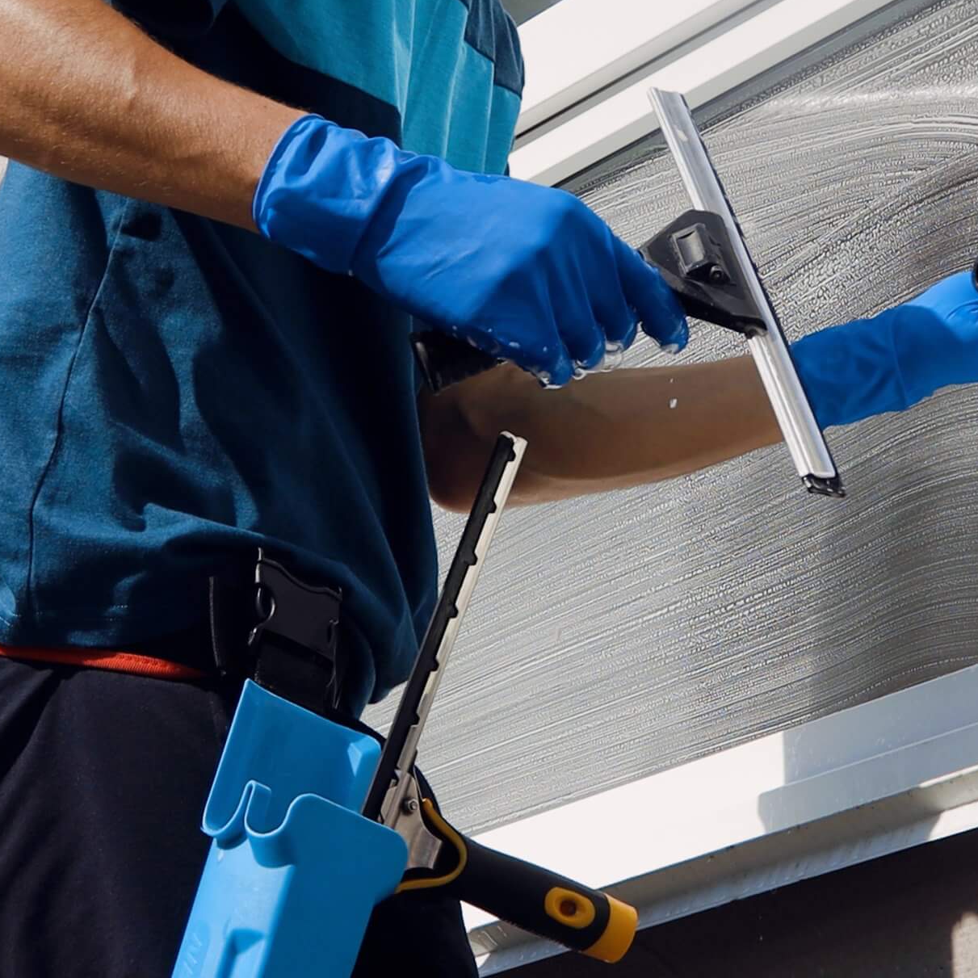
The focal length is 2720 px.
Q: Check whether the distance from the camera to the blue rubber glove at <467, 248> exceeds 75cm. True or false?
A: true
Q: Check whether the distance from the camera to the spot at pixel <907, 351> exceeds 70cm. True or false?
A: true
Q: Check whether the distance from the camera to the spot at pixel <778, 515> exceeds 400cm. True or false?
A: false
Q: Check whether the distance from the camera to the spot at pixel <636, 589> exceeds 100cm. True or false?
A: true
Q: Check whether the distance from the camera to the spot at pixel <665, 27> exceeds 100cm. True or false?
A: true
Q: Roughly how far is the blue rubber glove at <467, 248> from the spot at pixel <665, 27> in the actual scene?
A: 71cm
